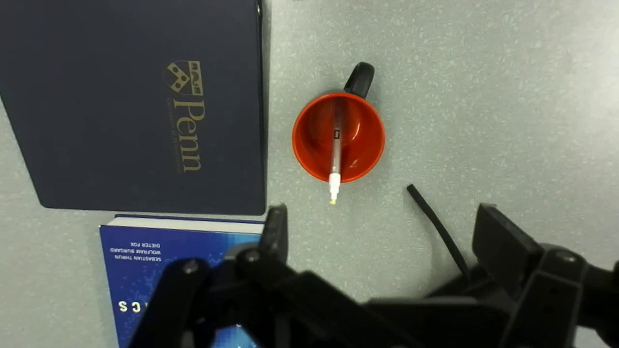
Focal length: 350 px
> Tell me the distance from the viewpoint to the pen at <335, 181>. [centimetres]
34.0 centimeters.
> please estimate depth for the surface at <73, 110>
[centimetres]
40.0 centimeters.
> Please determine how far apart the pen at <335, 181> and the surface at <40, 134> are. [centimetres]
35.0 centimeters.
